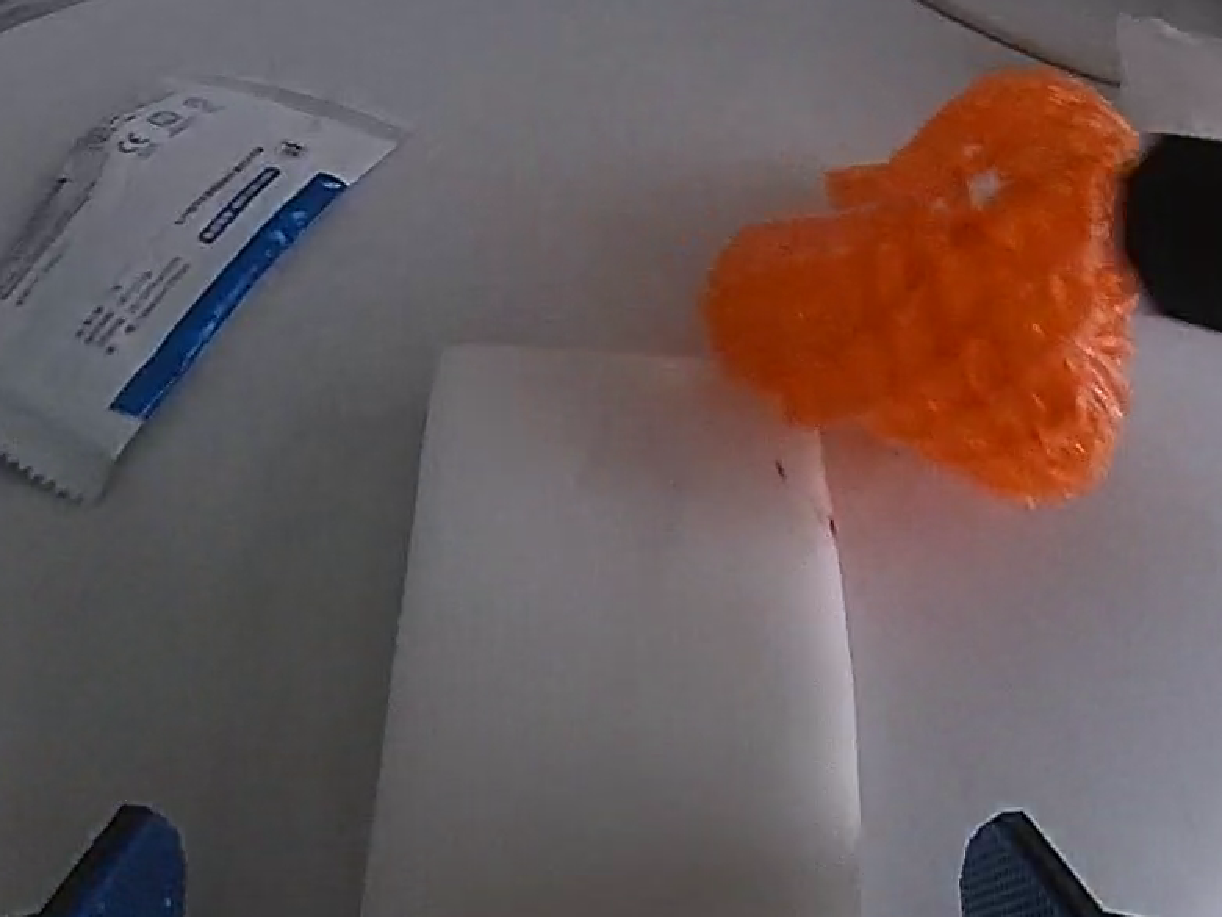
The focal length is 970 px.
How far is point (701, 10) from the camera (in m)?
0.228
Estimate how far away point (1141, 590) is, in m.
0.151
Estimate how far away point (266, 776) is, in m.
0.131
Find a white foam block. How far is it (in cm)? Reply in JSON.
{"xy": [618, 765], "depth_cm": 11.7}
